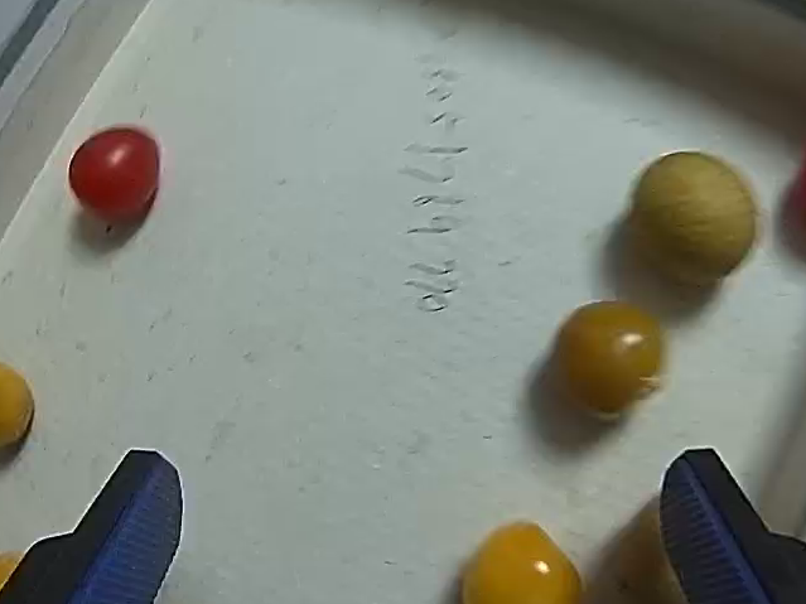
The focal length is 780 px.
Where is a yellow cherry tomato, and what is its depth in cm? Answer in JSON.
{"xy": [517, 588], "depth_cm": 13.6}
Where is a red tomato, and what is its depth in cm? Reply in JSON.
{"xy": [111, 172], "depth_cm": 17.5}
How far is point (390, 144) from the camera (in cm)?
18.2
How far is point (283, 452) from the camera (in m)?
0.17
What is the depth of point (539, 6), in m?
0.18
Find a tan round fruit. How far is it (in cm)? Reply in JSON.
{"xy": [693, 212], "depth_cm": 14.1}
